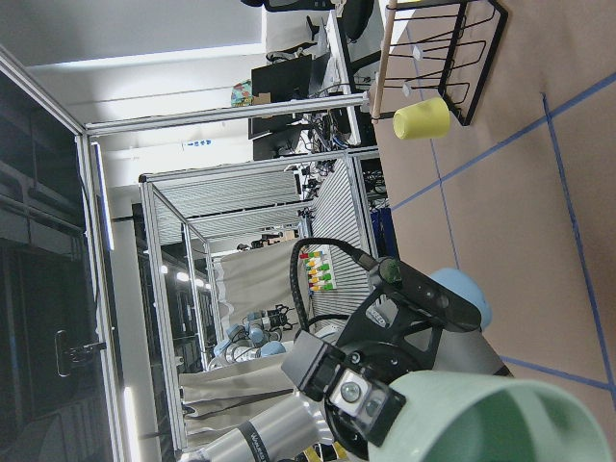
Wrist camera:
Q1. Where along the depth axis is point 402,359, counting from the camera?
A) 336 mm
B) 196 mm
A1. A

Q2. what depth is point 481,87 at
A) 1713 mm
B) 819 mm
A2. B

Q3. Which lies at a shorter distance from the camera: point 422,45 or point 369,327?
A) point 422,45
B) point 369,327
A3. B

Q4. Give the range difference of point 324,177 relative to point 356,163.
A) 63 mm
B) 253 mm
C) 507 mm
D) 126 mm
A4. C

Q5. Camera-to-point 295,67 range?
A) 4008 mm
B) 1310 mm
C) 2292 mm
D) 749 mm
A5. C

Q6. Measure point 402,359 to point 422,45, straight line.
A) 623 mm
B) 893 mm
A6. B

